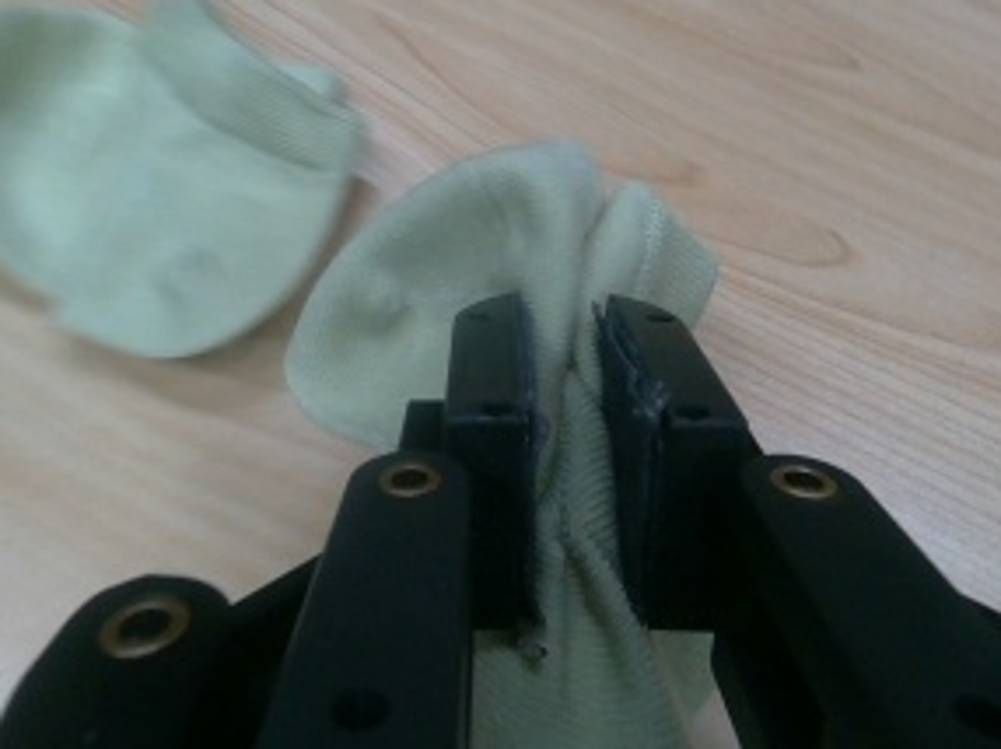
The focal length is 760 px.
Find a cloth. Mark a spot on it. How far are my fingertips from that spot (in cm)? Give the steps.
Where the fingertips would meet: pixel (545, 372), depth ≈ 11.2 cm
Cloth: pixel (134, 159), depth ≈ 17.0 cm
Forward = object depth - fingertip depth = 17.0 - 11.2 = 5.8 cm
Right of the fingertips ≈ -8.7 cm
Down from the fingertips ≈ -4.4 cm
Distance = √(forward² + right² + down²) = √(5.8² + (-8.7)² + (-4.4)²) = 11.3 cm
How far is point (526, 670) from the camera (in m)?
0.078
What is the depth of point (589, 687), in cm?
7.8
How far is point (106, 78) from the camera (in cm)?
18.7
